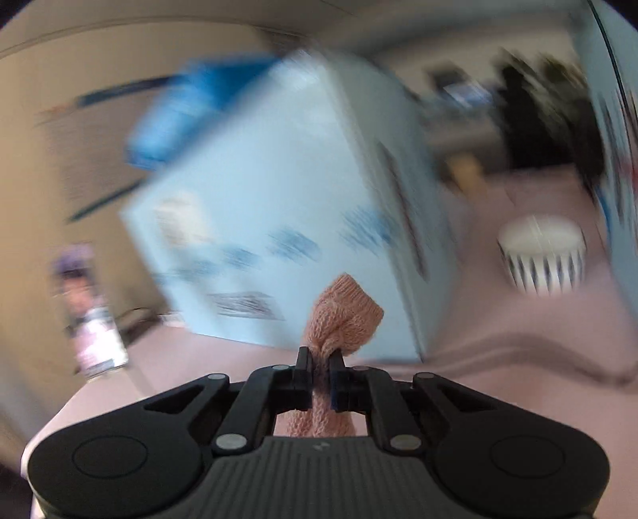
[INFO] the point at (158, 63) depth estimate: 58.7 inches.
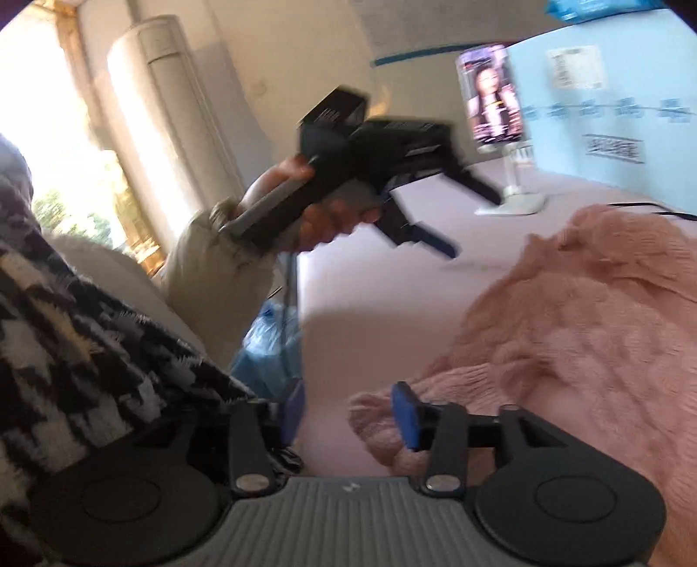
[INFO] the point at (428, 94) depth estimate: 62.3 inches.
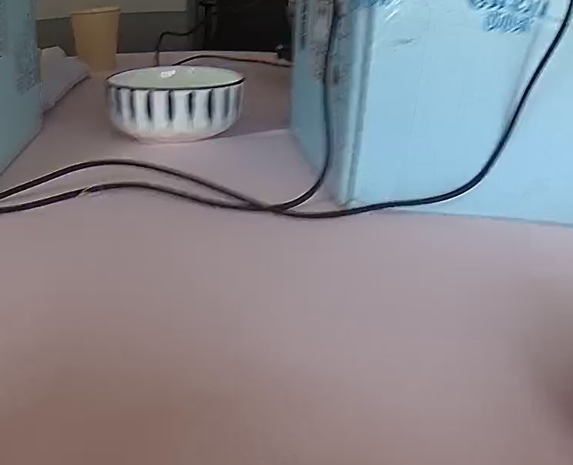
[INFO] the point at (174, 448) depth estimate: 6.5 inches.
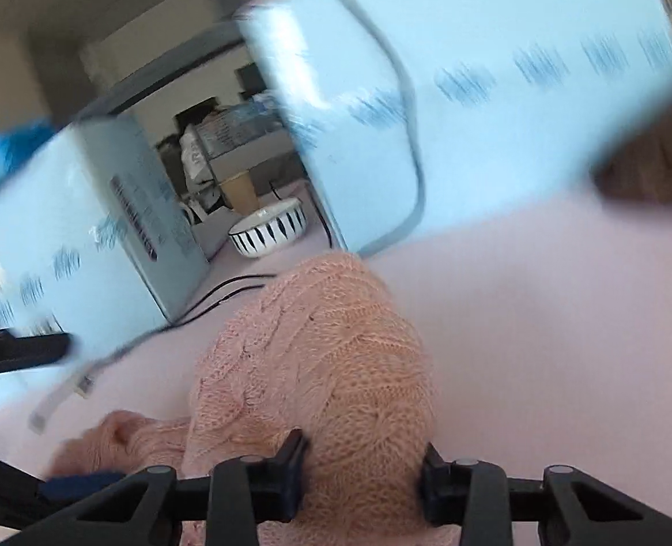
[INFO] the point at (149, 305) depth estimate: 19.2 inches.
